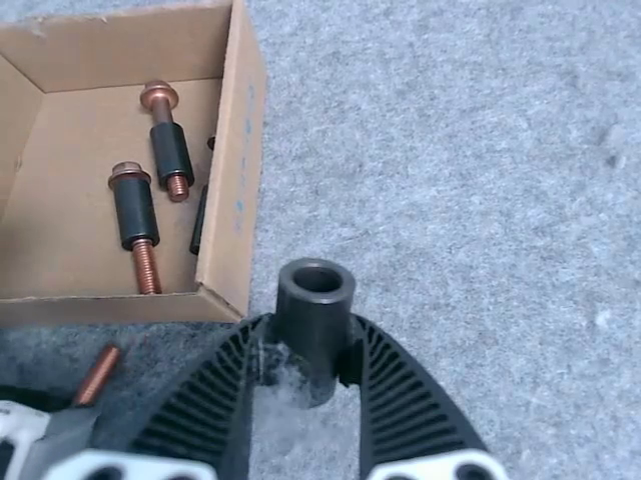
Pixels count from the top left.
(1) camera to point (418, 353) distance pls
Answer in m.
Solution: 0.198 m
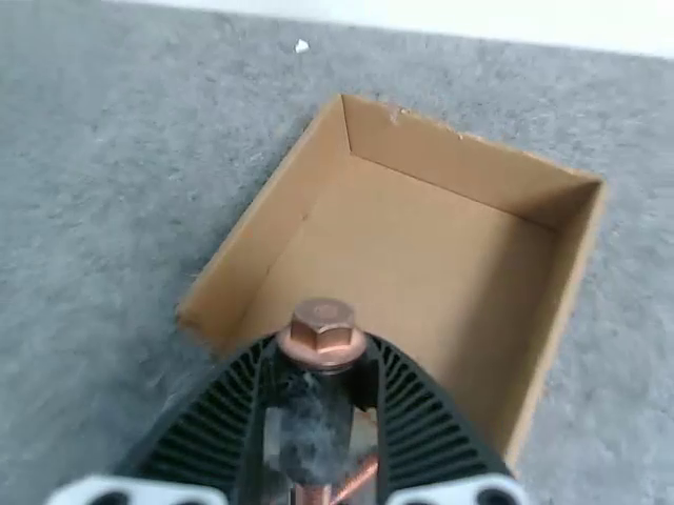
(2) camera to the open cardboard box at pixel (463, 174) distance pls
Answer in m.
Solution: 0.276 m
